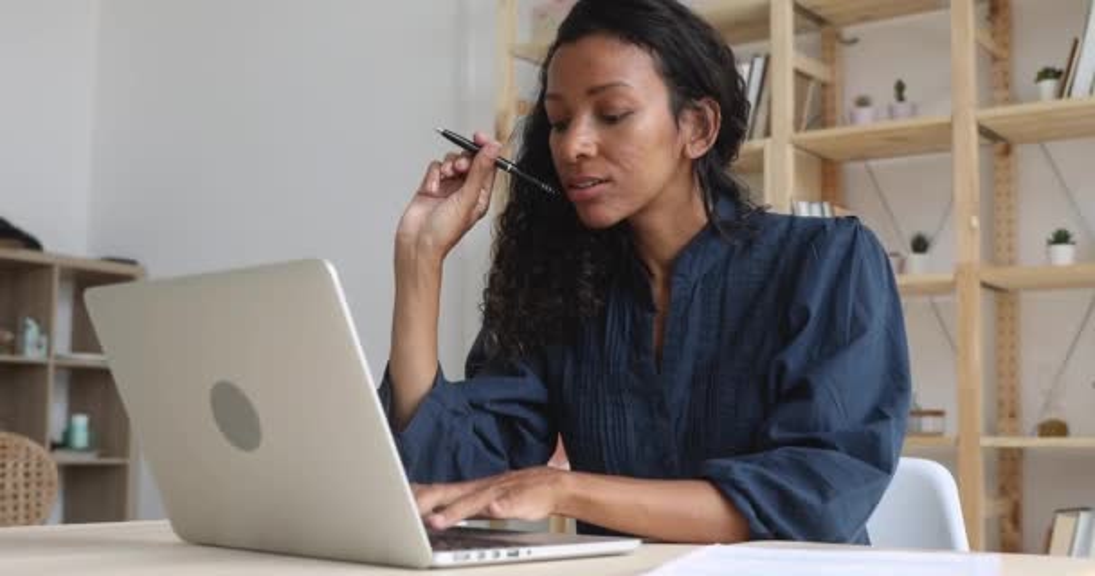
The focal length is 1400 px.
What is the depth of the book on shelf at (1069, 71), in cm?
289.1
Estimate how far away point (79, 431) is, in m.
4.64
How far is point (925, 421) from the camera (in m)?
3.08
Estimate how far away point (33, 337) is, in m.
4.48
